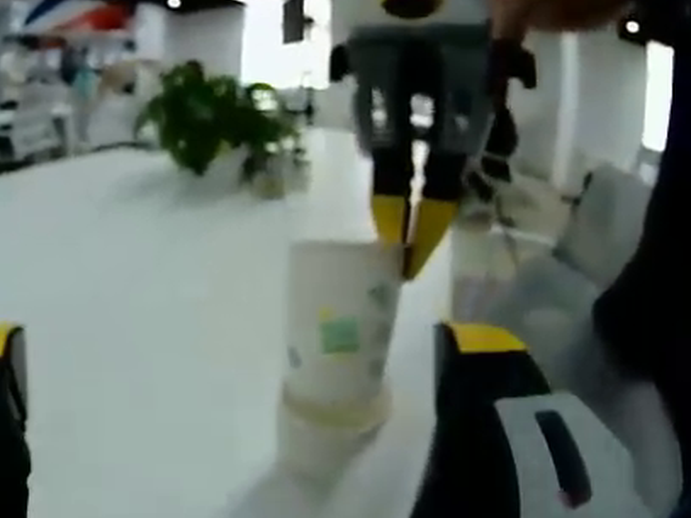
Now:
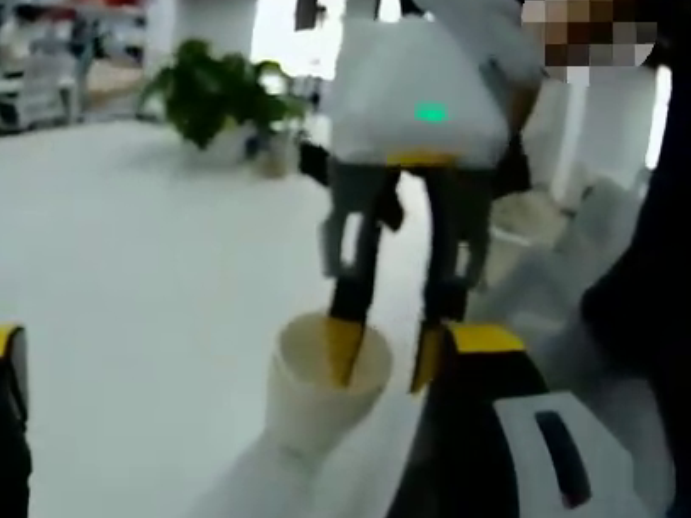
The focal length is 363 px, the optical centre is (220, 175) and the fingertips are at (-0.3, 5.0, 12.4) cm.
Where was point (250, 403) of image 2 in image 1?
[256, 425]
